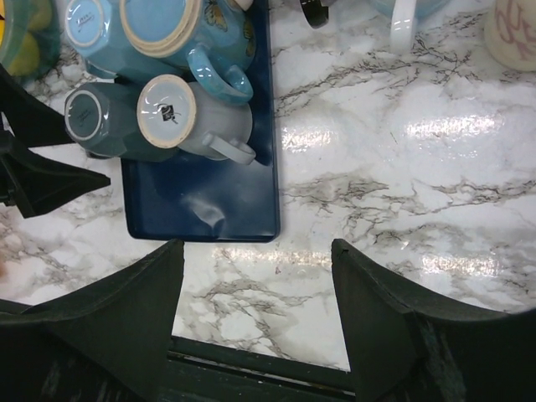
If I tell the robot to shift its gripper leftward in the camera frame, will that help it reach the mug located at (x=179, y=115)?
yes

Turning the image 90 degrees counterclockwise, in which half would the mug land, top or bottom?
bottom

